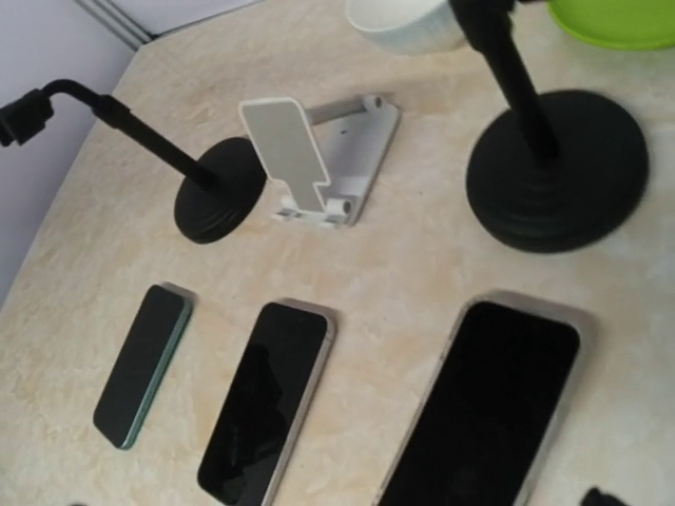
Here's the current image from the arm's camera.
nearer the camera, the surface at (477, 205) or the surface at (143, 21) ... the surface at (477, 205)
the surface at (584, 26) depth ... 338 mm
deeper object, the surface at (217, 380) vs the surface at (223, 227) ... the surface at (223, 227)
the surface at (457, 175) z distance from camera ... 362 mm
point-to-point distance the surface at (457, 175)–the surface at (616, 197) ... 114 mm
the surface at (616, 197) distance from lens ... 275 mm
